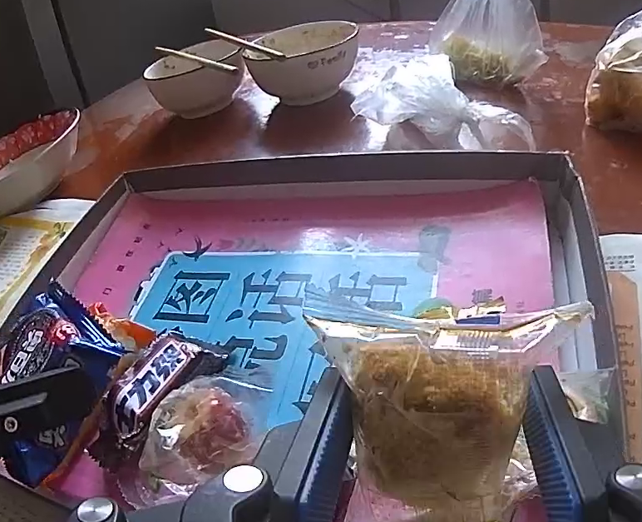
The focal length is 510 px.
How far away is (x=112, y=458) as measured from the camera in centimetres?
18.9

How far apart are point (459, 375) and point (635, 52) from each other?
349 millimetres

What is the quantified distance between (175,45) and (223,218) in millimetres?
1026

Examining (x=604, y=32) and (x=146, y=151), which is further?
(x=604, y=32)

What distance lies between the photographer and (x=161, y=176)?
346 millimetres

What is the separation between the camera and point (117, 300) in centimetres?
29.3

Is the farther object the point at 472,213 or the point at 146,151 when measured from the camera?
the point at 146,151

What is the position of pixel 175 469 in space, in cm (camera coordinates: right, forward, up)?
(-5.5, 16.7, -7.2)

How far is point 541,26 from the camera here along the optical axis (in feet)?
1.86

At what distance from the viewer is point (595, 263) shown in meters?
0.19

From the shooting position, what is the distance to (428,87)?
33.4 centimetres

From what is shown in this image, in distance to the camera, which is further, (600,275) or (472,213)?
(472,213)

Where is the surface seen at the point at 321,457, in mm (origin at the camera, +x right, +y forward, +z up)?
(-1, 89, -36)

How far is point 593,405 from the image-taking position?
14.0 cm

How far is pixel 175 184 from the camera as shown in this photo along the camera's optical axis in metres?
0.35

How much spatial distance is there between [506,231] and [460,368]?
0.17m

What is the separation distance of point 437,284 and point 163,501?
0.520 ft
